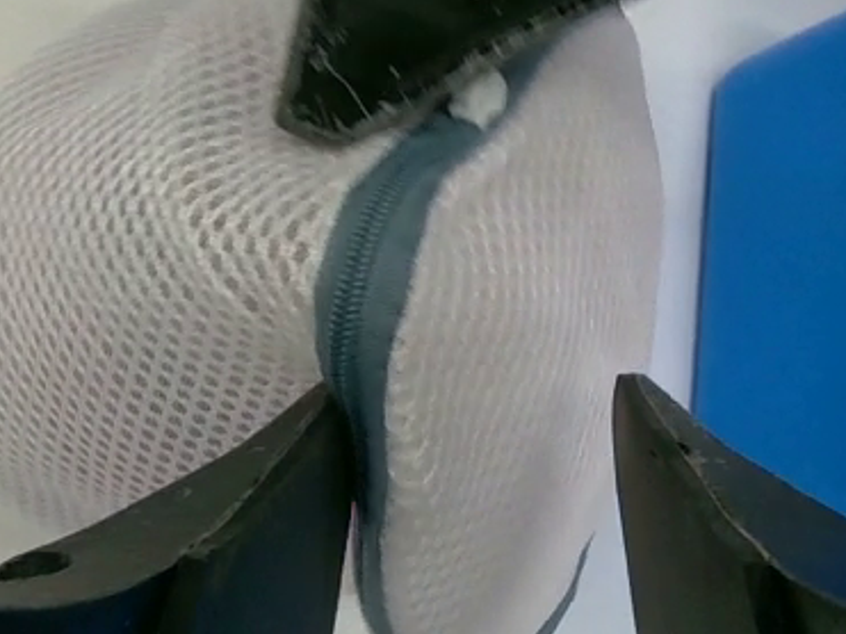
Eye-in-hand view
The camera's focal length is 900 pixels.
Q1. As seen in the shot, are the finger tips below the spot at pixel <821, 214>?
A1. yes

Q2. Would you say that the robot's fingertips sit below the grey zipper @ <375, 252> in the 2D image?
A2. yes

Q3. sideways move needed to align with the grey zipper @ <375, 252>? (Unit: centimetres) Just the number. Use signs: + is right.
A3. -1.5

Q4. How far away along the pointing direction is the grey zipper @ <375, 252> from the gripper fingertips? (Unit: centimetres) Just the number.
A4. 0.8

